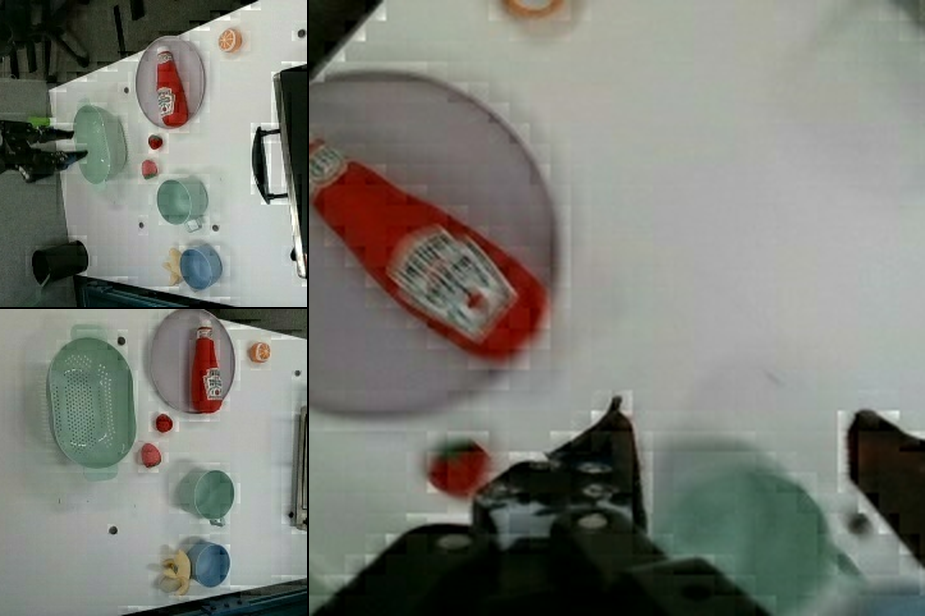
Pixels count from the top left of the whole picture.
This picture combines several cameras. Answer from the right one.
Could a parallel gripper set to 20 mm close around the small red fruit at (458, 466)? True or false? false
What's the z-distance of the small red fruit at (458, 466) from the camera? around 584 mm
